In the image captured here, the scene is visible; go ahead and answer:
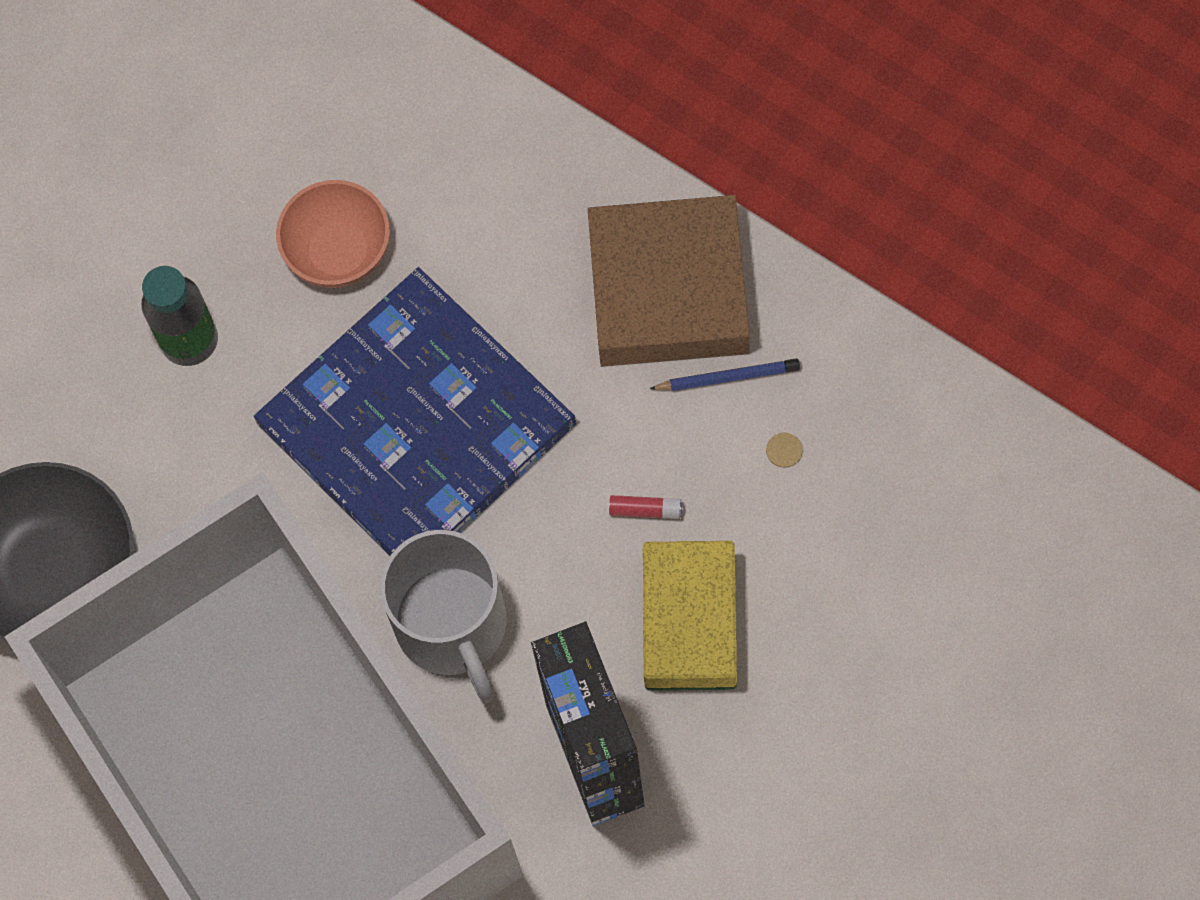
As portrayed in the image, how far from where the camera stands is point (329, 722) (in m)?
2.034

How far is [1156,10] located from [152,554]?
141.0cm

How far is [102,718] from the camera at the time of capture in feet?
6.699

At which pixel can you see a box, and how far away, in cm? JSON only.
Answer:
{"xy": [589, 723], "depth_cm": 185.7}

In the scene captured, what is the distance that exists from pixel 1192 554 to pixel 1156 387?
0.799 m

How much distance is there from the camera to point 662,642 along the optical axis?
201.0 centimetres

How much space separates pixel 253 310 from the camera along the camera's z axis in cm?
214.1

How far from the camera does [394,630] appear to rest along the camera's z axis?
78.78 inches

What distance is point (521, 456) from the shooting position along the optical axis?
6.801ft

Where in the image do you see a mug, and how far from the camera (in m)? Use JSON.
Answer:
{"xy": [445, 605], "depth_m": 2.057}

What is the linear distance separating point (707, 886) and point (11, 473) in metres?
0.562

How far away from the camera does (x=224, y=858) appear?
6.581 ft

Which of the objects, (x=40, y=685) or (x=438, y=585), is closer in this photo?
(x=40, y=685)

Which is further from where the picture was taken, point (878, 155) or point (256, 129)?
point (878, 155)

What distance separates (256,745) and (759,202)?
1.060m

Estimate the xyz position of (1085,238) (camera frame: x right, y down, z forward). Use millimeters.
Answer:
(472, -206, 2882)

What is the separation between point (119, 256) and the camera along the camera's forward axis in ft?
7.085

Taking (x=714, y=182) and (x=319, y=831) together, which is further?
(x=714, y=182)

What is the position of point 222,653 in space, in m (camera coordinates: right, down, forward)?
(-0.261, 0.141, 2.054)
